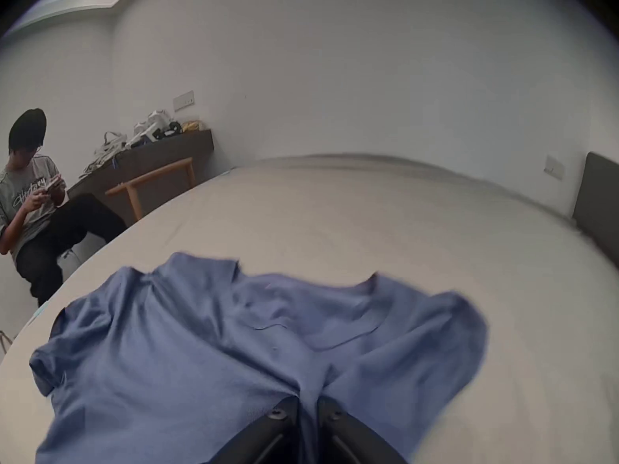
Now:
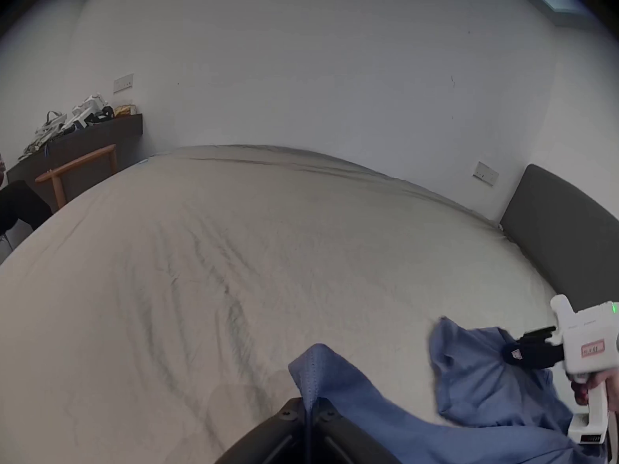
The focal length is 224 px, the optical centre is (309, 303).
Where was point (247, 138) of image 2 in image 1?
[325, 146]
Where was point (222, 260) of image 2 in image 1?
[407, 262]
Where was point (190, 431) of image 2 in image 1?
[475, 460]
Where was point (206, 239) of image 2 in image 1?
[371, 240]
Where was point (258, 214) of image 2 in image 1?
[402, 216]
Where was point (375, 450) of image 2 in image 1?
on the gripper
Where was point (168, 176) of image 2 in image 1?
[266, 182]
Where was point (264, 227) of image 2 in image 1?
[419, 229]
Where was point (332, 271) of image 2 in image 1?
[503, 272]
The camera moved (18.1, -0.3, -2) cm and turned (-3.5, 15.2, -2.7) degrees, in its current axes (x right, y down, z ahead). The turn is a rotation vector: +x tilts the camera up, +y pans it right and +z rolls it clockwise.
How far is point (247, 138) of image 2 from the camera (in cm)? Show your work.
Same point in image 1: (325, 146)
Lens distortion: too large to triangulate
Estimated depth ≈ 89.3 cm
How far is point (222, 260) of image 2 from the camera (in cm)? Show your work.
Same point in image 1: (407, 262)
Lens distortion: too large to triangulate
Estimated depth ≈ 30.8 cm
